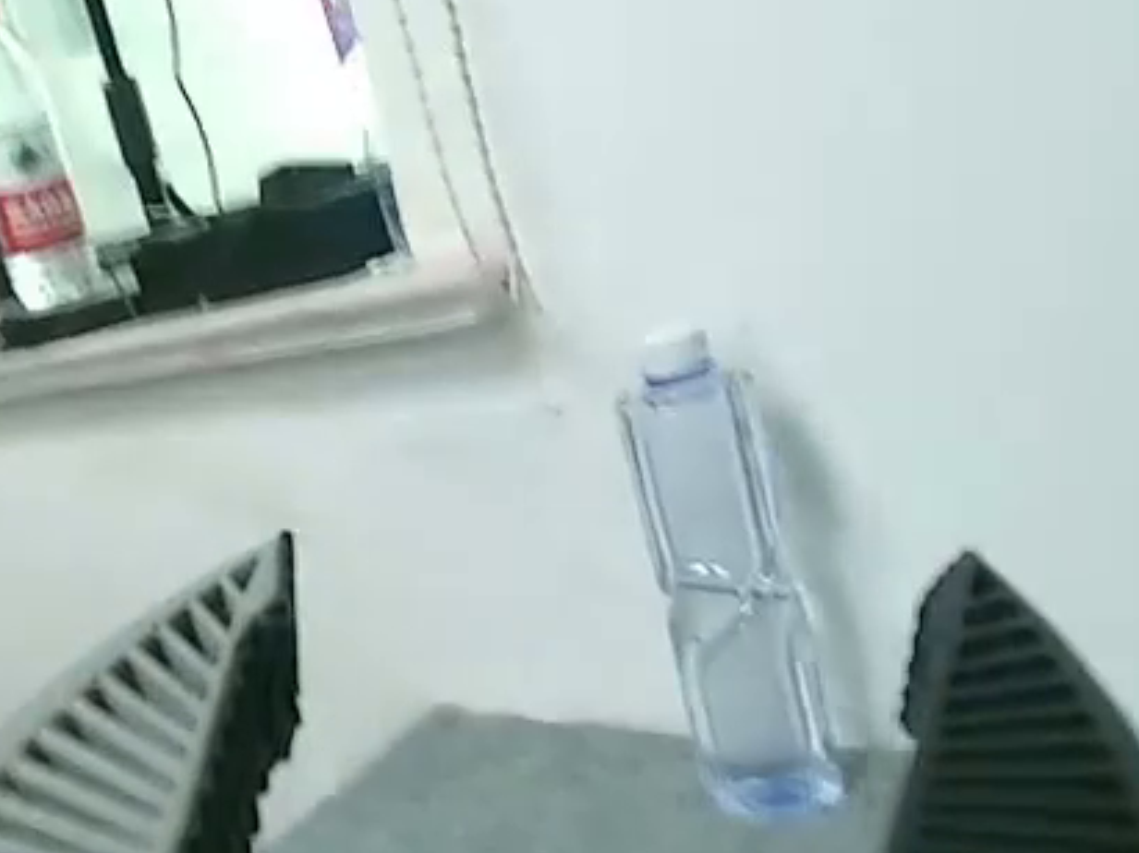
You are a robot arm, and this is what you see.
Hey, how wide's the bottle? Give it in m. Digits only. 0.056
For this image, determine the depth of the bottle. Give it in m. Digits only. 0.545
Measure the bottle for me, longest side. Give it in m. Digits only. 0.215
